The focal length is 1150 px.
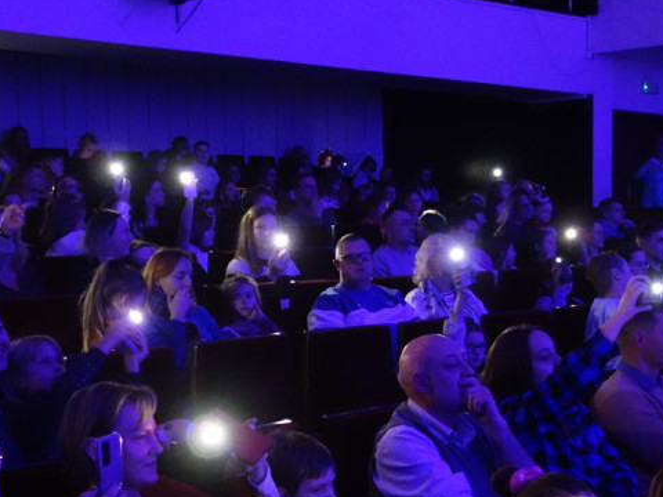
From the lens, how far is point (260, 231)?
5.18 m

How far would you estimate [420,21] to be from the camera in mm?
9648

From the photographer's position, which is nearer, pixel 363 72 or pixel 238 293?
pixel 238 293

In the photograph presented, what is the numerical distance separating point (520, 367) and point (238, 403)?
1101mm

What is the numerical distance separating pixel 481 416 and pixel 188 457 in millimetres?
713

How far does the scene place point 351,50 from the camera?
363 inches

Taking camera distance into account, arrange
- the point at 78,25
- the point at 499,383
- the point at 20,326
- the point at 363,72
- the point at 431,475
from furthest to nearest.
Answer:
the point at 363,72, the point at 78,25, the point at 20,326, the point at 499,383, the point at 431,475

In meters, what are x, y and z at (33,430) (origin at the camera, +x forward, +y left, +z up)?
(3.02, 0.78, -0.48)

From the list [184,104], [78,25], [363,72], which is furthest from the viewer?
[184,104]

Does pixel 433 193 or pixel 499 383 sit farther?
pixel 433 193

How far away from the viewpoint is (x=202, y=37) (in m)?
8.40

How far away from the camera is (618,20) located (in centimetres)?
1078

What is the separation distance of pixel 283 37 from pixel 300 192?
175cm

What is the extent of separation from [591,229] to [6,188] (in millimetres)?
3548

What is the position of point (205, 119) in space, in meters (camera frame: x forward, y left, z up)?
(11.50, 1.23, 1.25)

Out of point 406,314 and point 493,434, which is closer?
point 493,434

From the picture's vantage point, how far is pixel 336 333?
13.1 feet

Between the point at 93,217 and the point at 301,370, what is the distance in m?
1.26

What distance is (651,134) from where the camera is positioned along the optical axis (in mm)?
11755

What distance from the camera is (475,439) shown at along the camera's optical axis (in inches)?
110

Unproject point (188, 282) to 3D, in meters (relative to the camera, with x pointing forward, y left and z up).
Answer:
(4.19, 0.51, -0.13)

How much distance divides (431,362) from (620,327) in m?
0.88

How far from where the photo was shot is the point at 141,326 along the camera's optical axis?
3.55m
